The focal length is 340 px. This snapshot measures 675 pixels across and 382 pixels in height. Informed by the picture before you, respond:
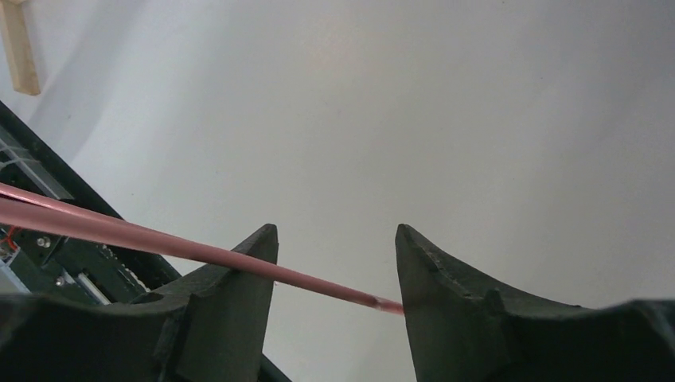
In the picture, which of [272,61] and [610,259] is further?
[272,61]

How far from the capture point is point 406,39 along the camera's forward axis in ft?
1.157

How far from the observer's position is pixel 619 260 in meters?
0.301

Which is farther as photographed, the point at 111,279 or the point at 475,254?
the point at 111,279

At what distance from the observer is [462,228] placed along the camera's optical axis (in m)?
0.332

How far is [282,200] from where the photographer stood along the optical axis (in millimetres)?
375

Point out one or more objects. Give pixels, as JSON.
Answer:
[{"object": "pink wire hanger", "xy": [119, 231]}]

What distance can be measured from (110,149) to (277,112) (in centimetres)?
22.8

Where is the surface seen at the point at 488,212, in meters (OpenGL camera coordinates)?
(0.141, -0.020, -0.328)

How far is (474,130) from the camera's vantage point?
334 millimetres

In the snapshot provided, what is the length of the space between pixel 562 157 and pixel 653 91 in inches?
3.68

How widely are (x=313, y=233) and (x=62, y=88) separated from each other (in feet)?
1.291

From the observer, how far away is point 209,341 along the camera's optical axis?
0.070 meters

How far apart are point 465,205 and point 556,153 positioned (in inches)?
3.76

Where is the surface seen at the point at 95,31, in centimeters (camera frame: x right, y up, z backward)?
(-31.9, 20.8, -44.2)

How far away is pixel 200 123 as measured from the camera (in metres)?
0.401

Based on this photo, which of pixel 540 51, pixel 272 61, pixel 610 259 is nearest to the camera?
pixel 610 259

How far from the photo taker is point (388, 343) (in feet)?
1.126
